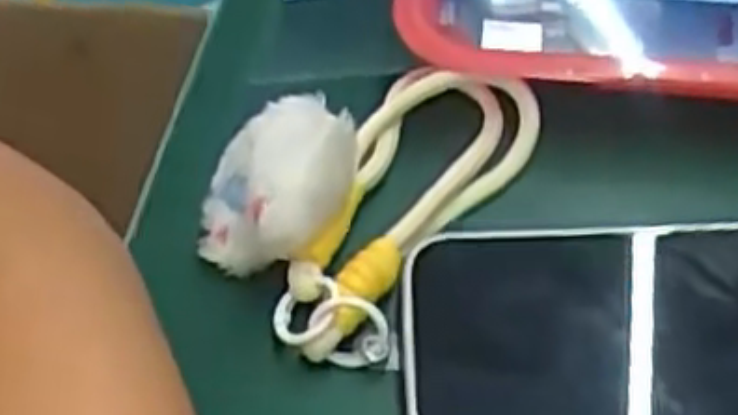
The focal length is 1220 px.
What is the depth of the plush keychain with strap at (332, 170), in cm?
35.7
